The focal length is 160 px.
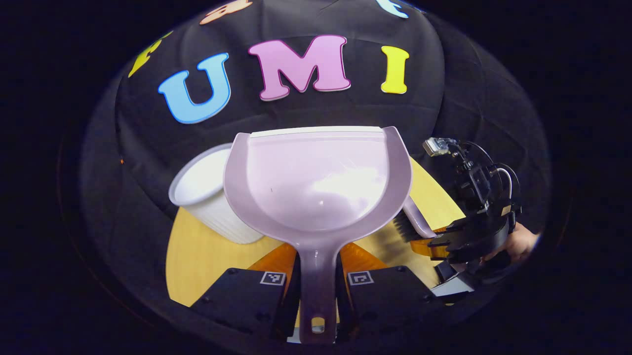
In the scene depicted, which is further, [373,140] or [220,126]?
[220,126]

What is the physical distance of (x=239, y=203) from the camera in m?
0.124

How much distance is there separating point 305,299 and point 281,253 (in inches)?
1.72

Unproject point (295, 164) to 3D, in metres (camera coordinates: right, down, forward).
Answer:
(-0.020, -0.018, 0.157)

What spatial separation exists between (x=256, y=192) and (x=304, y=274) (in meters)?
0.099

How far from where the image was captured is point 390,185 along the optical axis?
0.141 m

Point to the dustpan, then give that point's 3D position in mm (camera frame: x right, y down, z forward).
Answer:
(316, 182), at (1, 3, 154)

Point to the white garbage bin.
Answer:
[207, 202]

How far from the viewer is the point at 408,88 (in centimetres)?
47.5

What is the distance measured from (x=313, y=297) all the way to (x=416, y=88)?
808mm

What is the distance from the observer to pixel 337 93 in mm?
473

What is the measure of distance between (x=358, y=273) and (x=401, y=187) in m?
0.094

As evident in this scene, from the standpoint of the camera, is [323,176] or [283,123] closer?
[323,176]

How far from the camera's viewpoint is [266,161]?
0.516ft

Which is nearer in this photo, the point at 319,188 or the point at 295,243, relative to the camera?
the point at 295,243

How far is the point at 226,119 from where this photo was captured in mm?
467

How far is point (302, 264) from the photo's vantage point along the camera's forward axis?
99 millimetres

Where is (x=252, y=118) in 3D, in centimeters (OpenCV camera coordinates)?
(-22.4, -25.3, 49.4)

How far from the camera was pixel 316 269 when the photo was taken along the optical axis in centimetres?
9.5
